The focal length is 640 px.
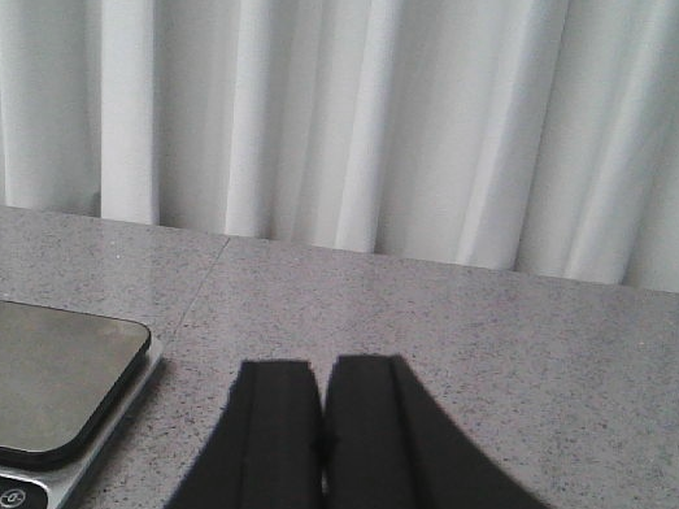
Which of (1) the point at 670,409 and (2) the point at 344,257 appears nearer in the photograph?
(1) the point at 670,409

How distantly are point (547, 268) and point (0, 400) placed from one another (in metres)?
0.586

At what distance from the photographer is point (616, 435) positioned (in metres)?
0.478

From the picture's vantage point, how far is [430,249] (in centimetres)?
75.9

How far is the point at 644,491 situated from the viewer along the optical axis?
428 millimetres

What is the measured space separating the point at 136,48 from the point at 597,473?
1.856 ft

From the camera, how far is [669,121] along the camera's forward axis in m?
0.679

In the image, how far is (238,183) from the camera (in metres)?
0.715

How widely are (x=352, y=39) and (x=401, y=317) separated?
29.5 cm

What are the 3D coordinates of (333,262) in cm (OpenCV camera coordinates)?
(-0.7, 0.9, 69.5)

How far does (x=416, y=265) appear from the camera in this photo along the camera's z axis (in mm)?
719

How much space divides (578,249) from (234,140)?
402 millimetres

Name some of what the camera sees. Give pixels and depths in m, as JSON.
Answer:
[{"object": "scale", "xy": [12, 379], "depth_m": 0.387}]

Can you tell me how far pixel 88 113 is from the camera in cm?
73.0

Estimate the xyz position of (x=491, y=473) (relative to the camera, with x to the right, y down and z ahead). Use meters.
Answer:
(0.018, 0.026, 0.077)

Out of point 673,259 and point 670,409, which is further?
point 673,259

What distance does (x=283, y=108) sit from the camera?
698mm

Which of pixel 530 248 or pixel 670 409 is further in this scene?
pixel 530 248
